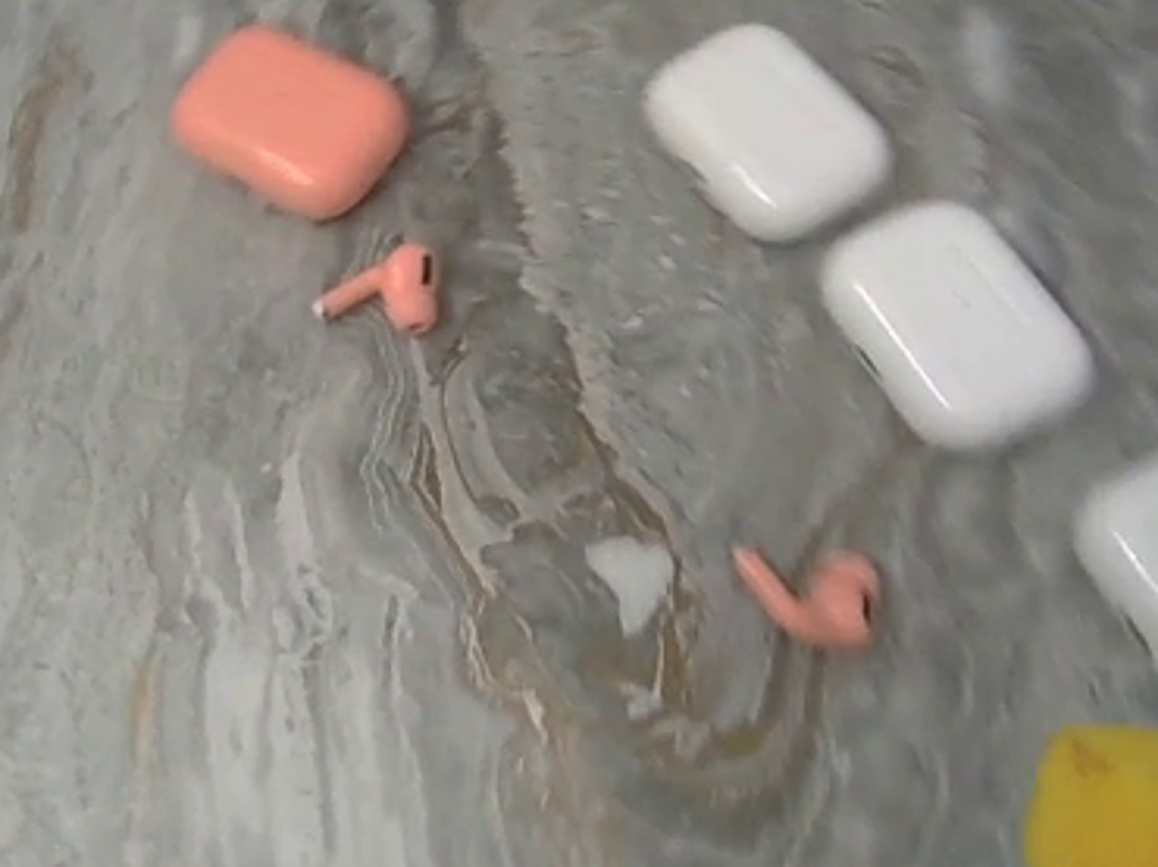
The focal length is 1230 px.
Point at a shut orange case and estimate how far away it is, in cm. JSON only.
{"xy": [289, 120], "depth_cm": 31.7}
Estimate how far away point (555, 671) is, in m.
0.267
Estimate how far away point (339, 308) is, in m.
0.307
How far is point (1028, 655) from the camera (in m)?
0.260
